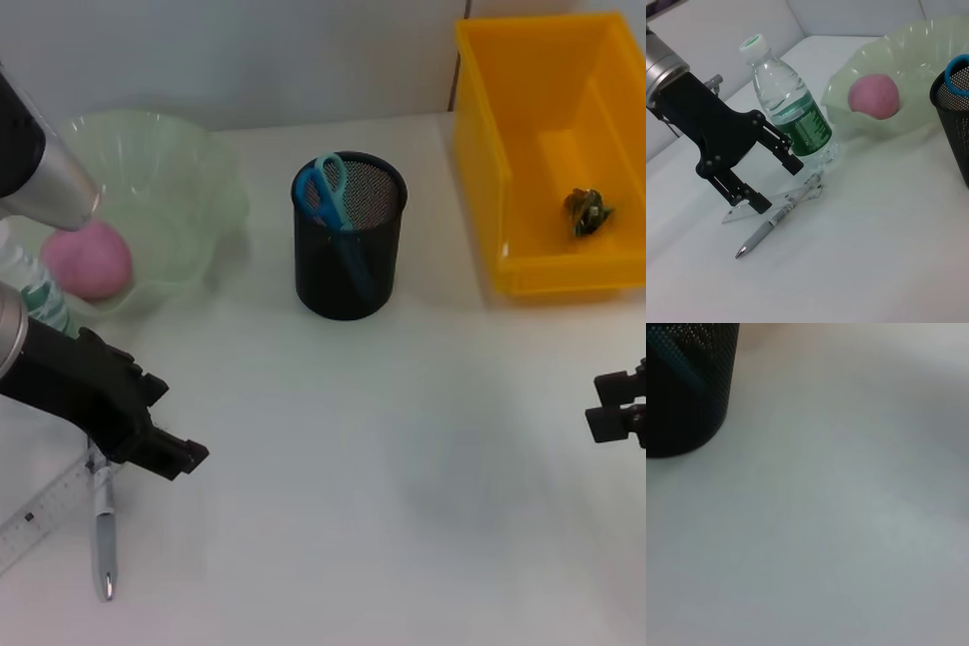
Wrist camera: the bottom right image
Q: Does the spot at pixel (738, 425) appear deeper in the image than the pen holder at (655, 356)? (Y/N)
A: Y.
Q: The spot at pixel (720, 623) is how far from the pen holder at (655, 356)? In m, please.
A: 0.123 metres.
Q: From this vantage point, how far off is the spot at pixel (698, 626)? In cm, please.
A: 25.8 centimetres.
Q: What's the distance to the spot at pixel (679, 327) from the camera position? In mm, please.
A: 221 millimetres.
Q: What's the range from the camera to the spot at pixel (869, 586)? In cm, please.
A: 28.6 centimetres.
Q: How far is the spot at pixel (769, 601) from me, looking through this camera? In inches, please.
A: 10.7 inches.
